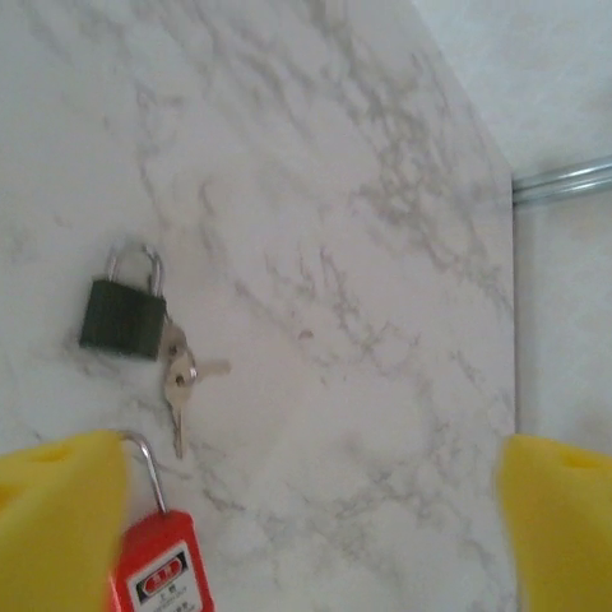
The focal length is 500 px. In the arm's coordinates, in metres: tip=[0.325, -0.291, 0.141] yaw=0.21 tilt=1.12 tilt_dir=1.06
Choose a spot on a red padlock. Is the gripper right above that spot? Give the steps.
Red padlock: at (158, 576)
Going straight down, the gripper lands at: (11, 438)
Error right in the picture ~ 0.051 m
Error up in the picture ~ -0.052 m
Picture right, in the arm's axes = (cos(yaw), sin(yaw)) = (cos(0.21), sin(0.21)) = (0.978, 0.208)
Picture up, in the arm's axes = (-sin(yaw), cos(yaw)) = (-0.208, 0.978)
Move = error right * picture right + error up * picture up = 0.051 * (0.978, 0.208) + (-0.052) * (-0.208, 0.978) = (0.061, -0.040) m
Target = tip + move = (0.325, -0.291) + (0.061, -0.040) = (0.386, -0.331) m
Distance to move = sqrt(0.061**2 + (-0.040)**2) = 0.073 m
Lined up (within 0.02 m)? 0.073 >= 0.02, so no
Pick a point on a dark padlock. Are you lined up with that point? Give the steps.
Dark padlock: at (124, 319)
Going straight down, the gripper lands at: (11, 438)
Error right in the picture ~ 0.031 m
Error up in the picture ~ 0.046 m
Picture right, in the arm's axes = (cos(yaw), sin(yaw)) = (cos(0.21), sin(0.21)) = (0.978, 0.208)
Picture up, in the arm's axes = (-sin(yaw), cos(yaw)) = (-0.208, 0.978)
Move = error right * picture right + error up * picture up = 0.031 * (0.978, 0.208) + 0.046 * (-0.208, 0.978) = (0.021, 0.051) m
Target = tip + move = (0.325, -0.291) + (0.021, 0.051) = (0.346, -0.240) m
Distance to move = sqrt(0.021**2 + 0.051**2) = 0.055 m
Lined up (within 0.02 m)? 0.055 >= 0.02, so no
